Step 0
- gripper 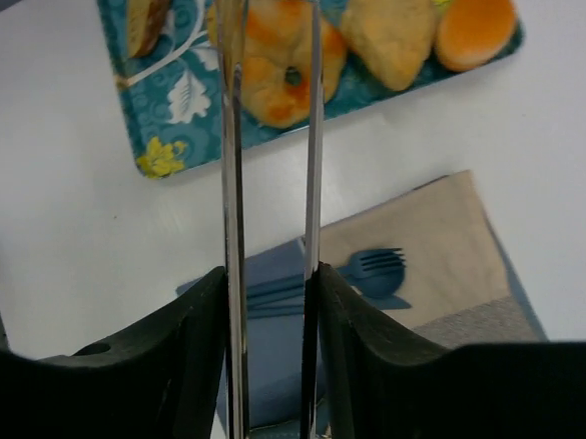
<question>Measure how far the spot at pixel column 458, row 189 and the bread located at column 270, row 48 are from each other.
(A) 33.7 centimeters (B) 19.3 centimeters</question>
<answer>(B)</answer>
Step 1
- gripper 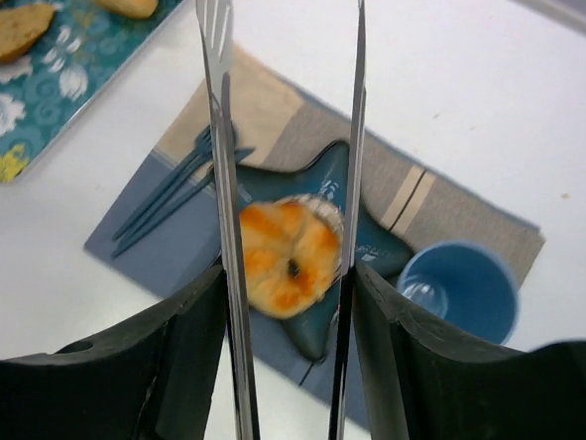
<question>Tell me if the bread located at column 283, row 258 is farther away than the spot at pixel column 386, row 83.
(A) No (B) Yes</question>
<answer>(A)</answer>
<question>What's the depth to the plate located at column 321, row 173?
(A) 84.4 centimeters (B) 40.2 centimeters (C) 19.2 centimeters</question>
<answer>(B)</answer>
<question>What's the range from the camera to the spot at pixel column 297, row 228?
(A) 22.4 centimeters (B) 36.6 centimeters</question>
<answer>(B)</answer>
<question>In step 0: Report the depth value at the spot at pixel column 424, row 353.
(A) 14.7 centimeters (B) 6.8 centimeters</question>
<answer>(B)</answer>
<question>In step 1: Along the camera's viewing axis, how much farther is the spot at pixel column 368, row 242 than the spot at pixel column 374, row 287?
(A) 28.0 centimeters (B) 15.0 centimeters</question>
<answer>(A)</answer>
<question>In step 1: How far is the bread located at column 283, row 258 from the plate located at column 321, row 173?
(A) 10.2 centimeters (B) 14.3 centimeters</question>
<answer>(A)</answer>
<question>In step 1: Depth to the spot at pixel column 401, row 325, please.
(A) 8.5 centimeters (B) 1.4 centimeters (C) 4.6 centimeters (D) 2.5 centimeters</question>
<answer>(A)</answer>
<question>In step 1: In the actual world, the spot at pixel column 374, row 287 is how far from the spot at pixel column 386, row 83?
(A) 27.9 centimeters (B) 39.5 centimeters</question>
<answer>(B)</answer>
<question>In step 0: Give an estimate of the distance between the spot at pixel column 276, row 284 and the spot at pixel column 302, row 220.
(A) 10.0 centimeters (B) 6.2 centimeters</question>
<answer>(B)</answer>
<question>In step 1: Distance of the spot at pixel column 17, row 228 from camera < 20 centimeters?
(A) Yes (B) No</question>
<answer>(B)</answer>
